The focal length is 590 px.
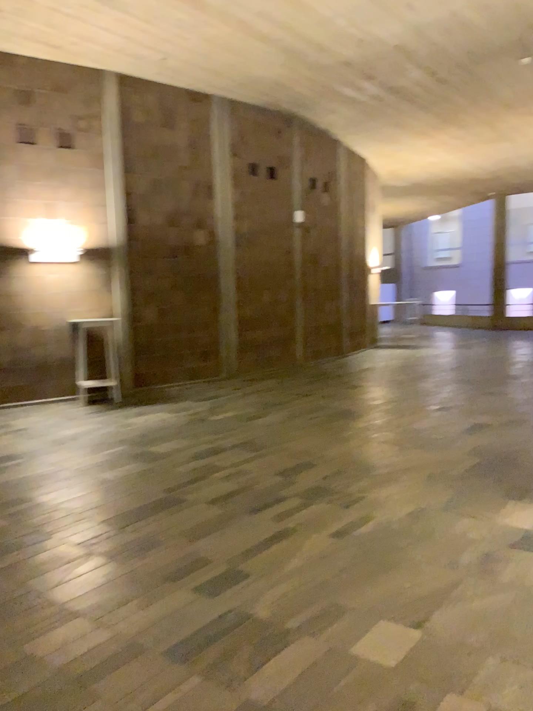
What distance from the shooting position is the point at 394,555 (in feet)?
10.4

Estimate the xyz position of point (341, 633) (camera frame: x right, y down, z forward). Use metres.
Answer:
(0.32, 1.19, 2.46)

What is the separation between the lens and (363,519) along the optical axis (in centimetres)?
368

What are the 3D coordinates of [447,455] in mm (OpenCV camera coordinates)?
(1504, 892, 4898)

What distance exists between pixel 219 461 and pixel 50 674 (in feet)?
9.11

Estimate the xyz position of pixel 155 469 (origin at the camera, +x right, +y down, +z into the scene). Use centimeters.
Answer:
(-89, 99, 479)

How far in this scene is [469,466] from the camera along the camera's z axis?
460 centimetres

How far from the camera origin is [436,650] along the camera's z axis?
7.66 ft

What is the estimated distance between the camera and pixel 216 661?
2.30m

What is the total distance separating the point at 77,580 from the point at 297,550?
3.81 feet

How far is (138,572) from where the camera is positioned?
305 cm

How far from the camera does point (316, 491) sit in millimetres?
4188

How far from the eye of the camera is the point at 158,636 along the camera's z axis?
248cm

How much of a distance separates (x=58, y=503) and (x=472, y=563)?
8.88 feet

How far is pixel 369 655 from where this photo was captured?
2307 mm
